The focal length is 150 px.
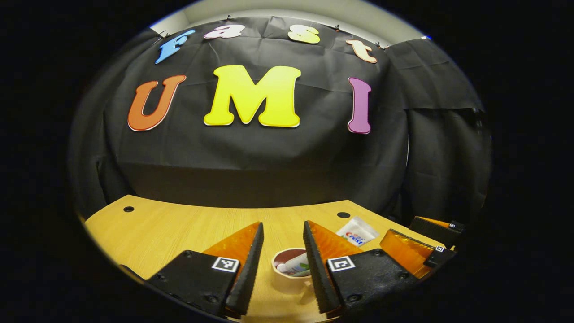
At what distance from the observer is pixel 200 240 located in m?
0.27

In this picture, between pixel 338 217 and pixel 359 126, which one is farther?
pixel 359 126

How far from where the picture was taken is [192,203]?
1.456 feet

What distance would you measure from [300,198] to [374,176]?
0.37m

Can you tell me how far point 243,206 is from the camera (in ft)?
1.69

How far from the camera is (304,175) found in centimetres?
55.9

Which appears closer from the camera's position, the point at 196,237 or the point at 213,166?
the point at 196,237

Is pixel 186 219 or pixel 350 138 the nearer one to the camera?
pixel 186 219

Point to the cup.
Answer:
(287, 280)

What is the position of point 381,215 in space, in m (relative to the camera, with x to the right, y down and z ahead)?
(0.494, 0.293, 0.579)

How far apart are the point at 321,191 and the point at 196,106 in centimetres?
63.5

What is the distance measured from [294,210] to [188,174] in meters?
0.42

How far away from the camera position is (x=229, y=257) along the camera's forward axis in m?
0.07

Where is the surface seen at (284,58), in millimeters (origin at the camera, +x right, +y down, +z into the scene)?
(-8, -521, 457)

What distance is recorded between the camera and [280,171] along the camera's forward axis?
531mm

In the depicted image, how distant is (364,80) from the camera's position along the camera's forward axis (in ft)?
1.72

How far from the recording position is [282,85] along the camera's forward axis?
474 mm

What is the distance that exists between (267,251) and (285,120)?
47.3 centimetres
